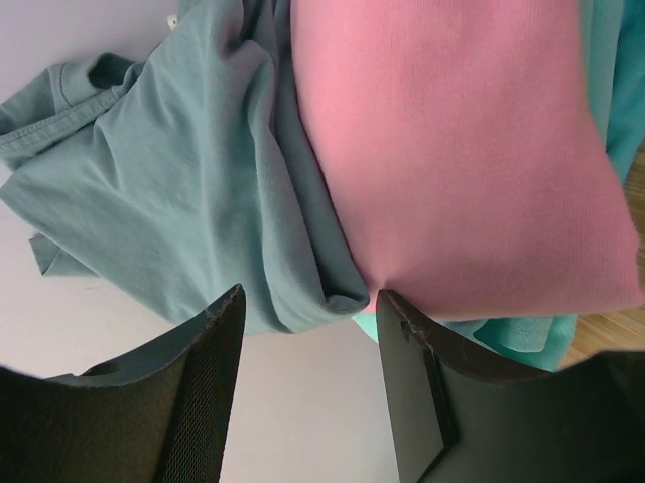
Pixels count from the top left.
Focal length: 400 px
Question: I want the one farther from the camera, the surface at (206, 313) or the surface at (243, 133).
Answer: The surface at (243, 133)

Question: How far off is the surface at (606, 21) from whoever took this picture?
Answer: 0.101 metres

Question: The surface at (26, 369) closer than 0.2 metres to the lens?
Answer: No

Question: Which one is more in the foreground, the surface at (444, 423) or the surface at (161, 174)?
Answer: The surface at (444, 423)

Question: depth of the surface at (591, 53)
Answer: 0.104 metres

